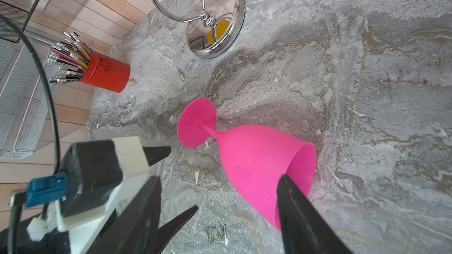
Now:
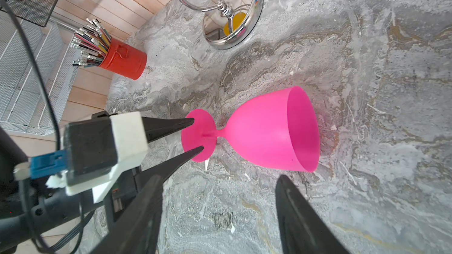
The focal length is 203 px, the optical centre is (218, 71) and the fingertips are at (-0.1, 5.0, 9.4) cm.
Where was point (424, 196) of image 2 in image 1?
[404, 193]
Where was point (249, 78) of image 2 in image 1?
[236, 87]
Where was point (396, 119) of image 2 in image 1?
[375, 120]
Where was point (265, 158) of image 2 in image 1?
[257, 167]
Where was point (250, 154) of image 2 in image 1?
[240, 165]
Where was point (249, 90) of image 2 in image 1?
[236, 98]
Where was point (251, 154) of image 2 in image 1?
[241, 166]
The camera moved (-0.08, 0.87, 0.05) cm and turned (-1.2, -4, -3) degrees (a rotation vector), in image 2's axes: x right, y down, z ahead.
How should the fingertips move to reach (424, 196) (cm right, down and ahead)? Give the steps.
Match in image 1: (404, 193)
Lens distortion: small
With the camera's turn undone = (404, 193) rotated by (1.2, 4, 3) degrees = (422, 206)
Disparity in y = 206 - 196 = 10 px
Pixels from centre = 206 - 71 = 135 px
Depth = (focal length * move down - pixels from centre * move ahead) / disparity = (203 * 0.87 - 135 * 0.05) / 10 = (176.61 - 6.75) / 10 = 169.86 / 10 = 17.0 cm
Right of the camera: about 17.4 cm
Down from the camera: about 9.9 cm
Offset = (right, down, depth) - fingertips = (17.4, 9.9, 17.0) - (-0.1, 5.0, 9.4) = (17.5, 4.9, 7.6) cm
Would closing now pinch that exact spot? no
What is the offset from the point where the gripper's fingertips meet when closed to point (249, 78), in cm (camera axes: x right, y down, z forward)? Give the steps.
Match in image 1: (236, 87)
Lens distortion: small
With the camera's turn undone = (236, 87) rotated by (1.2, 4, 3) degrees = (250, 84)
Disparity in y = 84 - 78 = 6 px, too small to triangulate
Depth by eye: about 33.8 cm
Right of the camera = (x - centre x) * depth / focal length = (249 - 218) * 33.8 / 203 = 5.2 cm
Down from the camera = (y - centre y) * depth / focal length = (78 - 71) * 33.8 / 203 = 1.2 cm
Offset = (right, down, depth) - fingertips = (5.2, 1.2, 33.8) - (-0.1, 5.0, 9.4) = (5.3, -3.8, 24.4) cm
Would closing now pinch that exact spot? no
